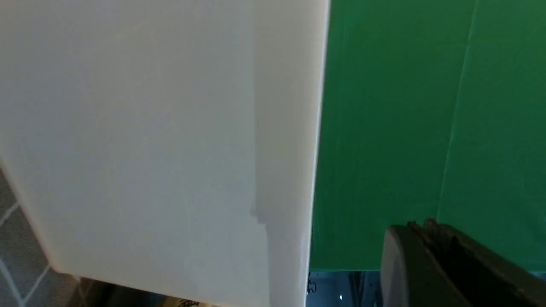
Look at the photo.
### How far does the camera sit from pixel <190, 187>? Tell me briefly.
The distance between the lens and pixel <190, 187> is 163 mm.

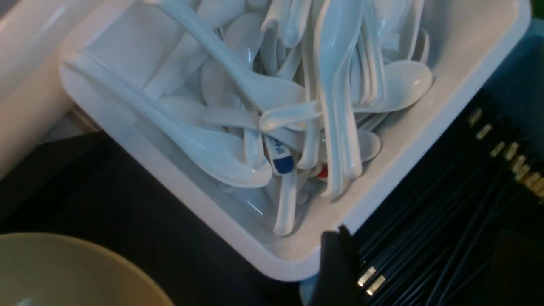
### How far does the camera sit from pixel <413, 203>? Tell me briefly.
The distance between the lens and pixel <413, 203> is 341 mm.

